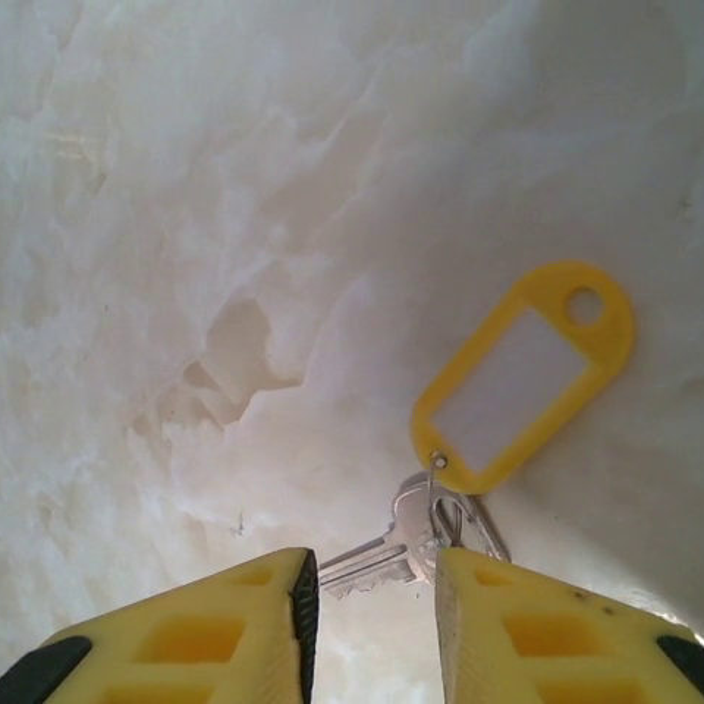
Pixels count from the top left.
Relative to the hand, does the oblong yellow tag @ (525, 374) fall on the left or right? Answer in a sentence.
To bring the tool in line with the oblong yellow tag @ (525, 374), nudge it right.
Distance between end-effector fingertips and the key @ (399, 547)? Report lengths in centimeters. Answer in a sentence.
From the end effector fingertips to the key @ (399, 547) it is 3.2cm.
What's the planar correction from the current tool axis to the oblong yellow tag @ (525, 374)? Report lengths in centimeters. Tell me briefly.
Go 2.6cm right and 2.6cm up.
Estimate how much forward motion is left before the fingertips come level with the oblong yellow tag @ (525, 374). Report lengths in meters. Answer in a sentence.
For the fingertips to be even with the oblong yellow tag @ (525, 374), the arm must advance 0.021m.
